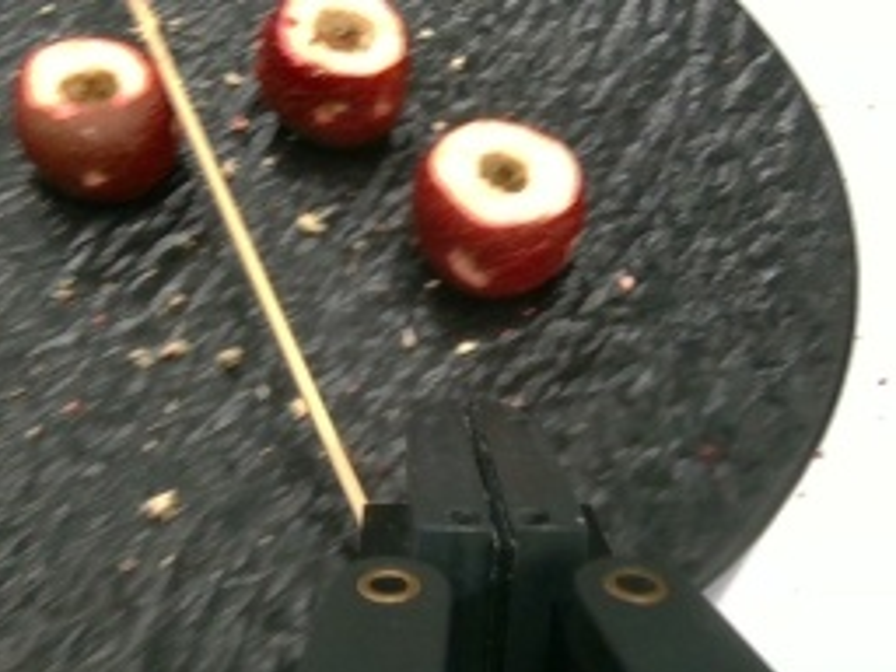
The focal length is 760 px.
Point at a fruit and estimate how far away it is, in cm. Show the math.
Pixel: (498, 176)
Opposite edges: (498, 120), (498, 295)
Apparent size = 295 - 120 = 175 px
Actual size ~ 3.2 cm
Distance from the camera = focal length * actual size / apparent size = 760 * 3.2 / 175 = 13.9 cm
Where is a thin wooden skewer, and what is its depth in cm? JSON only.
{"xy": [183, 103], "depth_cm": 15.4}
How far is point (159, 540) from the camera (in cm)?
11.2
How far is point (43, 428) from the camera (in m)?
0.120
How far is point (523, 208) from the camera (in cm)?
12.9
